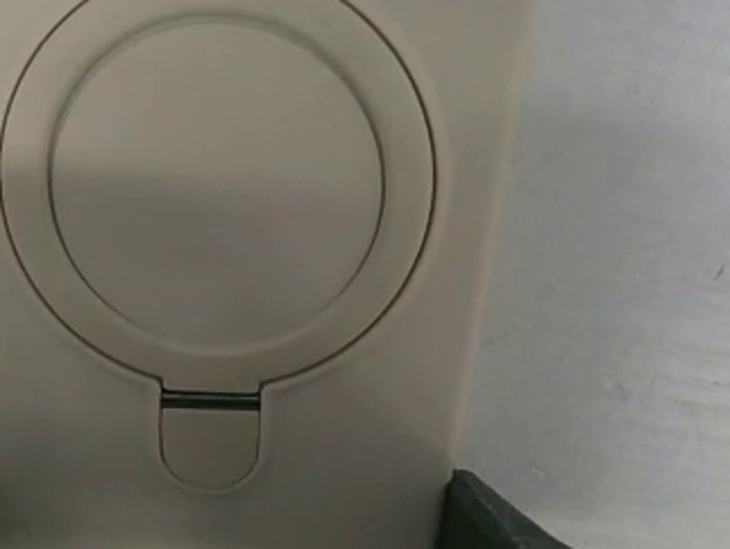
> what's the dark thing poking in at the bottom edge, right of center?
Probably a gripper fingertip
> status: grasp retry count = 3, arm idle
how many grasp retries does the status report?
The status reports 3 grasp retries.
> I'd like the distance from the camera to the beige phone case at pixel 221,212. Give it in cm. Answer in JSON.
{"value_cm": 11.7}
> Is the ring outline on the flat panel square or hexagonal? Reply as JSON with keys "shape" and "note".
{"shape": "circular", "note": "It's neither square nor hexagonal; the ring is round."}
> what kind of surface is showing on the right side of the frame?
It's a smooth, light grey surface with a few small scuffs.
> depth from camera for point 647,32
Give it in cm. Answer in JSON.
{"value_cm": 12.9}
